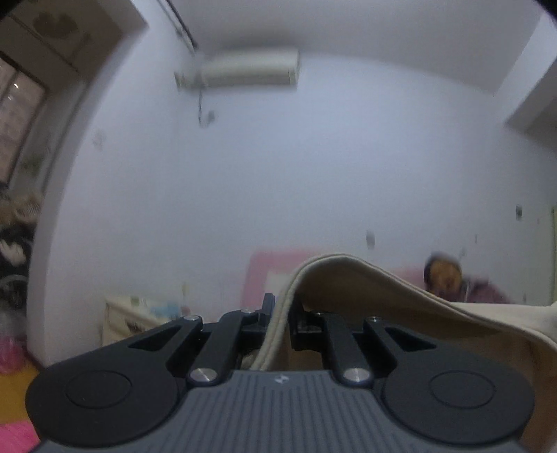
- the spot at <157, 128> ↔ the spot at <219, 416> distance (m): 2.07
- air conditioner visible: true
